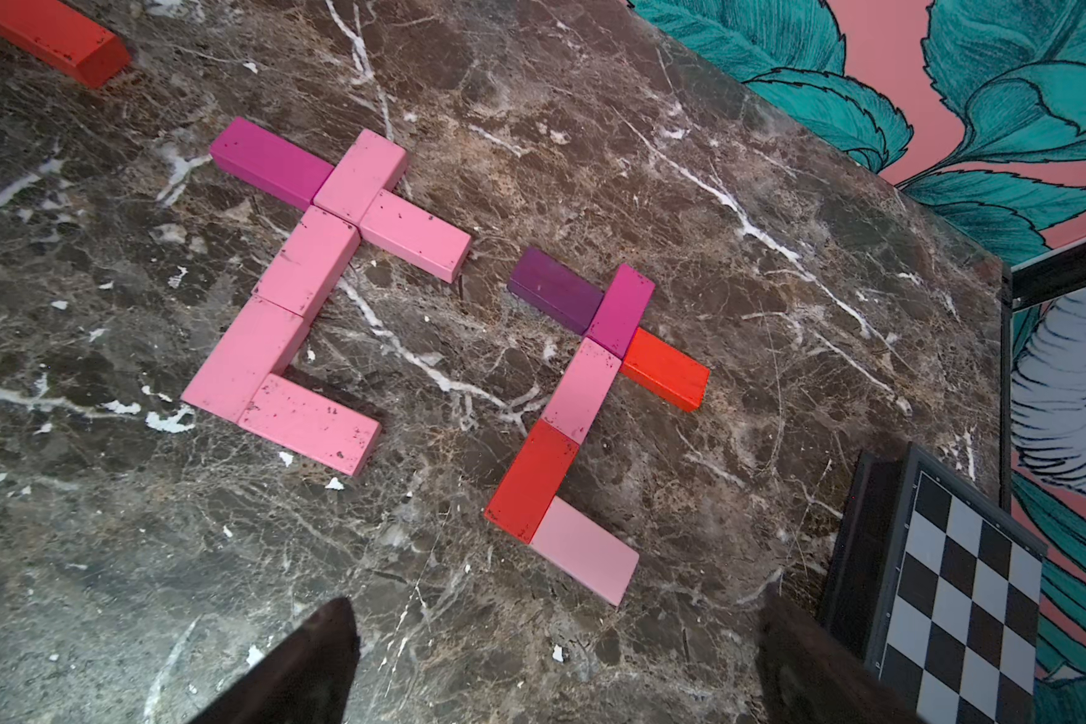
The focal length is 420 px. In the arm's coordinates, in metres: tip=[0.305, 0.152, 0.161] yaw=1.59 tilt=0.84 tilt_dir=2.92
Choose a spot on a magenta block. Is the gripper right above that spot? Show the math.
Magenta block: pixel (253, 155)
Where the gripper would land: (489, 570)
Error right in the picture ≈ -0.153 m
Error up in the picture ≈ 0.212 m
Picture right, in the arm's axes = (cos(yaw), sin(yaw)) = (cos(1.59), sin(1.59)) = (-0.019, 1.000)
Picture up, in the arm's axes = (-sin(yaw), cos(yaw)) = (-1.000, -0.019)
Move = error right × picture right + error up × picture up = -0.153 × (-0.019, 1.000) + 0.212 × (-1.000, -0.019) = (-0.209, -0.157) m
New position = tip + move = (0.305, 0.152) + (-0.209, -0.157) = (0.096, -0.005) m
Length of the move = √((-0.209)² + (-0.157)²) = 0.261 m
Lined up (within 0.02 m)? 0.261 ≥ 0.02, so no
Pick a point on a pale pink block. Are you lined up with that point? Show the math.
Pale pink block: pixel (570, 541)
Where the gripper would land: (489, 570)
Error right in the picture ≈ 0.043 m
Error up in the picture ≈ 0.015 m
Picture right, in the arm's axes = (cos(yaw), sin(yaw)) = (cos(1.59), sin(1.59)) = (-0.019, 1.000)
Picture up, in the arm's axes = (-sin(yaw), cos(yaw)) = (-1.000, -0.019)
Move = error right × picture right + error up × picture up = 0.043 × (-0.019, 1.000) + 0.015 × (-1.000, -0.019) = (-0.016, 0.043) m
New position = tip + move = (0.305, 0.152) + (-0.016, 0.043) = (0.289, 0.195) m
Length of the move = √((-0.016)² + 0.043²) = 0.046 m
Lined up (within 0.02 m)? 0.046 ≥ 0.02, so no
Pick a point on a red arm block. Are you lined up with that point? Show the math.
Red arm block: pixel (525, 494)
Where the gripper would land: (489, 570)
Error right in the picture ≈ 0.017 m
Error up in the picture ≈ 0.038 m
Picture right, in the arm's axes = (cos(yaw), sin(yaw)) = (cos(1.59), sin(1.59)) = (-0.019, 1.000)
Picture up, in the arm's axes = (-sin(yaw), cos(yaw)) = (-1.000, -0.019)
Move = error right × picture right + error up × picture up = 0.017 × (-0.019, 1.000) + 0.038 × (-1.000, -0.019) = (-0.038, 0.016) m
New position = tip + move = (0.305, 0.152) + (-0.038, 0.016) = (0.267, 0.168) m
Length of the move = √((-0.038)² + 0.016²) = 0.041 m
Lined up (within 0.02 m)? 0.041 ≥ 0.02, so no
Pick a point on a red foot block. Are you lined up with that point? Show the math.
Red foot block: pixel (68, 34)
Where the gripper would land: (489, 570)
Error right in the picture ≈ -0.252 m
Error up in the picture ≈ 0.262 m
Picture right, in the arm's axes = (cos(yaw), sin(yaw)) = (cos(1.59), sin(1.59)) = (-0.019, 1.000)
Picture up, in the arm's axes = (-sin(yaw), cos(yaw)) = (-1.000, -0.019)
Move = error right × picture right + error up × picture up = -0.252 × (-0.019, 1.000) + 0.262 × (-1.000, -0.019) = (-0.257, -0.257) m
New position = tip + move = (0.305, 0.152) + (-0.257, -0.257) = (0.048, -0.105) m
Length of the move = √((-0.257)² + (-0.257)²) = 0.363 m
Lined up (within 0.02 m)? 0.363 ≥ 0.02, so no
